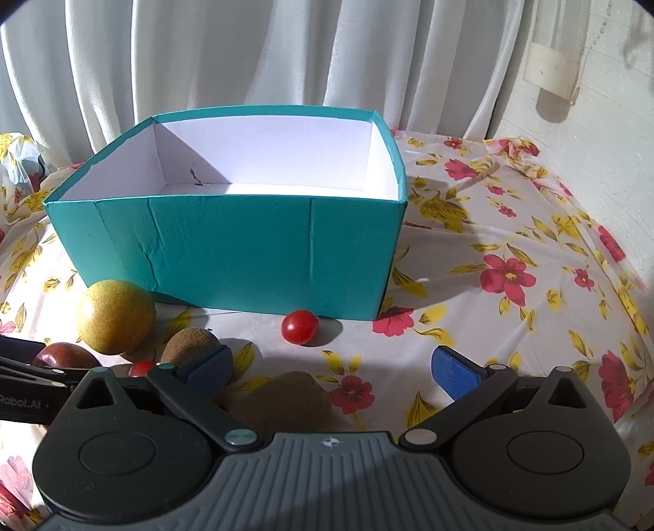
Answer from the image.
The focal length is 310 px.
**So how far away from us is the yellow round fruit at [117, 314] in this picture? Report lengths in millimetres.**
About 173 millimetres from the camera.

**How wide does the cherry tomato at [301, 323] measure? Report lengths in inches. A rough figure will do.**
1 inch

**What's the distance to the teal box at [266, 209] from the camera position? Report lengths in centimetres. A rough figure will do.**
Roughly 17 centimetres from the viewpoint.

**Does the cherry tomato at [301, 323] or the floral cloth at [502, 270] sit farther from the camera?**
The floral cloth is the more distant one.

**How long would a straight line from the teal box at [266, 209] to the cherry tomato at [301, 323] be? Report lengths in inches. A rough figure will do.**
Around 3 inches, point to point.

